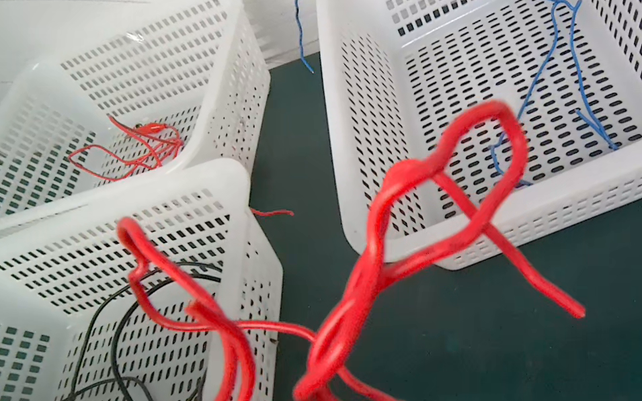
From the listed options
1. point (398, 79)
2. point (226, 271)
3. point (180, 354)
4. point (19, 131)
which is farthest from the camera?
point (19, 131)

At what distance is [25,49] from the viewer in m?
0.725

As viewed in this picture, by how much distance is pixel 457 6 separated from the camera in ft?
1.628

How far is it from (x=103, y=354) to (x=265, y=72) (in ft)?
1.119

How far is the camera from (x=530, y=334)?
29.0cm

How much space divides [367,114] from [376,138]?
25 mm

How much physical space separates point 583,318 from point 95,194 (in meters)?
0.426

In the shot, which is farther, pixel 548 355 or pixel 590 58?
pixel 590 58

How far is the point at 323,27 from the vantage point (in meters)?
0.426

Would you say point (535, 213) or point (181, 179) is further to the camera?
point (181, 179)

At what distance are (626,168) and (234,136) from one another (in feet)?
1.269

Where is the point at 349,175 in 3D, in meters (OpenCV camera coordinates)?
(0.022, -0.015, 0.316)

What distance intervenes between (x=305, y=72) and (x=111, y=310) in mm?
334

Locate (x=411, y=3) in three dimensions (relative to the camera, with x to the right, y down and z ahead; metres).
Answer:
(0.099, -0.192, 0.497)

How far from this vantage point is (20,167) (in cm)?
66.4

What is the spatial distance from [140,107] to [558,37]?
553mm

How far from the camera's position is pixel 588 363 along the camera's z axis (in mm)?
258

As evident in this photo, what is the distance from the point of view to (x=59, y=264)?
50.9cm

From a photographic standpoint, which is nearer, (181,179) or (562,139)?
(562,139)

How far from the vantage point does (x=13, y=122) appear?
0.678 meters

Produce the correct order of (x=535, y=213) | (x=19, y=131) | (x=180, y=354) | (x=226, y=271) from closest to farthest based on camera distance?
(x=535, y=213) < (x=226, y=271) < (x=180, y=354) < (x=19, y=131)

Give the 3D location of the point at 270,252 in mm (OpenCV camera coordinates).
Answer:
(-40, 44, 419)

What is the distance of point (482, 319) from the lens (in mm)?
316
